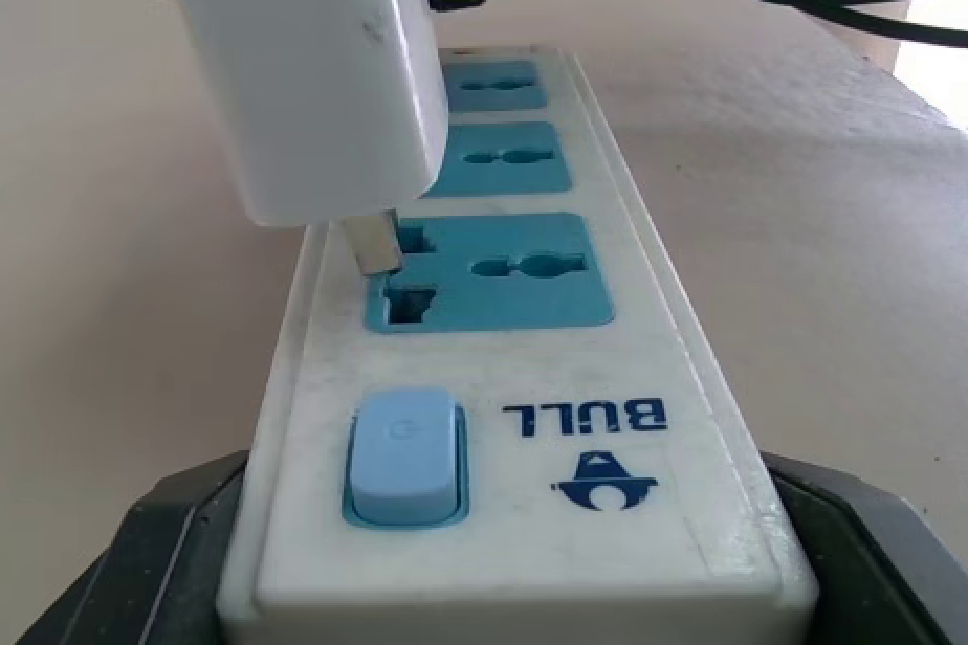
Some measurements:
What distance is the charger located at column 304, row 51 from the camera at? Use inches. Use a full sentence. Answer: The distance from the camera to the charger located at column 304, row 51 is 3.3 in.
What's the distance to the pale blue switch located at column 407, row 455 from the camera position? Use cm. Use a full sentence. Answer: The depth of the pale blue switch located at column 407, row 455 is 8.8 cm.
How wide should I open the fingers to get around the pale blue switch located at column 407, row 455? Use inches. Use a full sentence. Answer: The estimated width of the pale blue switch located at column 407, row 455 is 0.5 in.
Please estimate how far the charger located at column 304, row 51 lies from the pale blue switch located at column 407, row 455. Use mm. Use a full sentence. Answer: Measured point to point, the charger located at column 304, row 51 and the pale blue switch located at column 407, row 455 are 43 mm apart.
